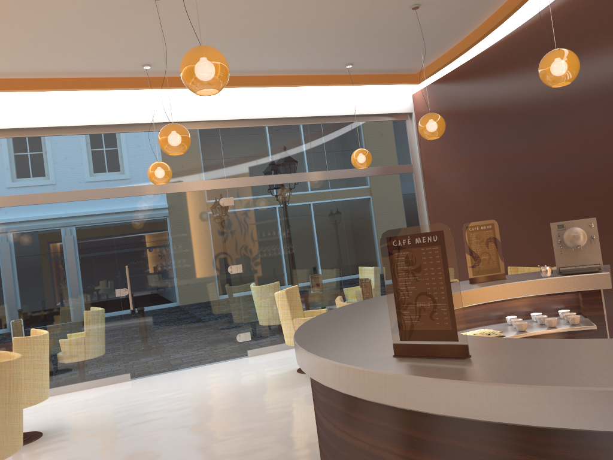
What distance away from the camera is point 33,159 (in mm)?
6999

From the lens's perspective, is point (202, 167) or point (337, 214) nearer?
point (202, 167)

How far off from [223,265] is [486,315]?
15.9 feet

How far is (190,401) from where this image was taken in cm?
575

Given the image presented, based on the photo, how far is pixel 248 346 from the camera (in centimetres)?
778

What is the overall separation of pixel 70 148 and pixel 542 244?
6.23 m

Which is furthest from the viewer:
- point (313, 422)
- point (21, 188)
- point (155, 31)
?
point (21, 188)

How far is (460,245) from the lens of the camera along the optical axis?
8.15 metres

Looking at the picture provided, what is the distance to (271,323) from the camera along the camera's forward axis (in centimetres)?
792

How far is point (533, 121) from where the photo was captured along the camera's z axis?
6.37 metres

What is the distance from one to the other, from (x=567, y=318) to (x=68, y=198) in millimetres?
6199

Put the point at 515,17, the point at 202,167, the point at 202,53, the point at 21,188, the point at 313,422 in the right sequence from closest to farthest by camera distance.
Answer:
the point at 202,53 → the point at 313,422 → the point at 515,17 → the point at 21,188 → the point at 202,167

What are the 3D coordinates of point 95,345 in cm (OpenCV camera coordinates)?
(-282, 155, 709)

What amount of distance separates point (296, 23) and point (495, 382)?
5.43 meters

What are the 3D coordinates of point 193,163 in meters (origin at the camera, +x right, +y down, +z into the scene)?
(-1.65, -0.97, 7.70)

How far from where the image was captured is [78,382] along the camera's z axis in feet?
22.9

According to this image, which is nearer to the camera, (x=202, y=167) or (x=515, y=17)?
(x=515, y=17)

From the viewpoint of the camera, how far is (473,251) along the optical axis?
362 centimetres

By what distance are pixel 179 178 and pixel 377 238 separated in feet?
10.7

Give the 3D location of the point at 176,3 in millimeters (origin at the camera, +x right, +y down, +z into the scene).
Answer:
(-1265, -2202, 5159)

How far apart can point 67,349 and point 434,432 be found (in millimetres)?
6569

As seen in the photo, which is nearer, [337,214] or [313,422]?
[313,422]

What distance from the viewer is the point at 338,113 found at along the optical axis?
845 centimetres
